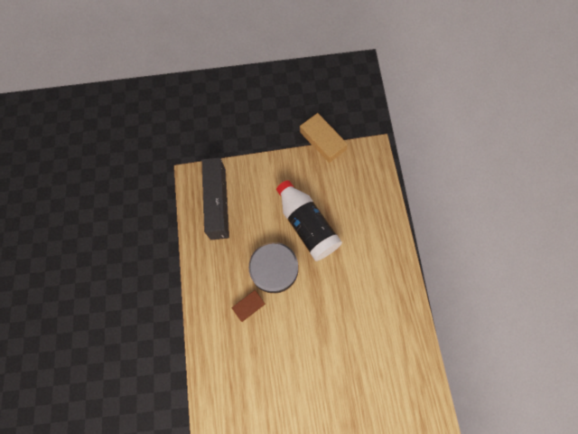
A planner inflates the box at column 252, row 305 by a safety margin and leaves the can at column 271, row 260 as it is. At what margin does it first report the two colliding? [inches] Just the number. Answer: 0.3
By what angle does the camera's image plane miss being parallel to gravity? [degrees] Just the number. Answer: 71
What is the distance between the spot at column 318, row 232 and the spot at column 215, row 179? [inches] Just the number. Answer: 8.2
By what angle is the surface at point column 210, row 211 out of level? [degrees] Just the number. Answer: 0
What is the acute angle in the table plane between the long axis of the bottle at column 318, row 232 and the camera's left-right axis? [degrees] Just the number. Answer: 57
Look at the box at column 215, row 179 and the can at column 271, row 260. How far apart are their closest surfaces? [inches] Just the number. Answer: 2.3
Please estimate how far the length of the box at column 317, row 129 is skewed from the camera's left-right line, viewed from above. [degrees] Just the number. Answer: 51
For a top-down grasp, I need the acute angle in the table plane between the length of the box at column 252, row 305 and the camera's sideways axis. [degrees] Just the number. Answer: 37
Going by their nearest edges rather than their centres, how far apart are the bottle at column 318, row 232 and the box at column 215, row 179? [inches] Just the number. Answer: 3.7
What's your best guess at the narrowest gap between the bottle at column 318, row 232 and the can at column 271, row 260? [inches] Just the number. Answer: 0.9
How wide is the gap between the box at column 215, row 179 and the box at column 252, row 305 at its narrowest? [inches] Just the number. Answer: 4.3
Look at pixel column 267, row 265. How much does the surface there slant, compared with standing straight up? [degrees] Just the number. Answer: 90
